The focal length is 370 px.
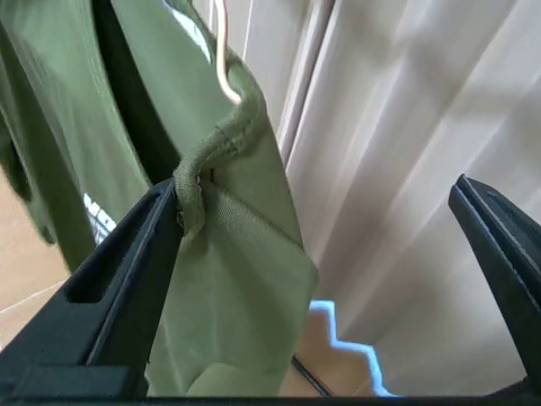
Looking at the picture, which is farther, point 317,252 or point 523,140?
point 317,252

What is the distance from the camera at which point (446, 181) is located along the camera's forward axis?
1.906 feet

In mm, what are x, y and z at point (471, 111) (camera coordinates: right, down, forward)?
(285, -129, 496)

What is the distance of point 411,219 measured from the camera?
26.66 inches

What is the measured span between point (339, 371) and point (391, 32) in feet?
3.069

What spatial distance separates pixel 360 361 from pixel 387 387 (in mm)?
110

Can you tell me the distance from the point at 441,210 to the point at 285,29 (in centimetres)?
41.0

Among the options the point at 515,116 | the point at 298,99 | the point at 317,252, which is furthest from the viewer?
the point at 317,252

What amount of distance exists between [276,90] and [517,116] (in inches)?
16.28

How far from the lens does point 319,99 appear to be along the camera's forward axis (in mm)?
656

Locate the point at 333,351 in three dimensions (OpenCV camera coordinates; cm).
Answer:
(19.4, 45.2, 110.2)

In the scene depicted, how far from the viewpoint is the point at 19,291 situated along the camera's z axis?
99.7 centimetres

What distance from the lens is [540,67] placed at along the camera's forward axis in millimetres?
413

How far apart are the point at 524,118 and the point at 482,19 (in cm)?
13.9

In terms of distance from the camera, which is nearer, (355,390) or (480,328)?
(480,328)

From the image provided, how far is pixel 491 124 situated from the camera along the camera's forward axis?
48.7cm

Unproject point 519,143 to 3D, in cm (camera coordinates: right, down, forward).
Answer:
(34.1, -8.1, 47.6)

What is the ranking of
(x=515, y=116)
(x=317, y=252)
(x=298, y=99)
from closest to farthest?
(x=515, y=116)
(x=298, y=99)
(x=317, y=252)

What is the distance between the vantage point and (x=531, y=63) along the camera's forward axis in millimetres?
417

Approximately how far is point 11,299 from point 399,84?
105.3 centimetres

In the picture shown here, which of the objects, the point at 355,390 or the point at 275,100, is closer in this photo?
the point at 275,100

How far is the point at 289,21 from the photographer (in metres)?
0.608

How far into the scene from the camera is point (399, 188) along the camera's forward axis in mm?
657
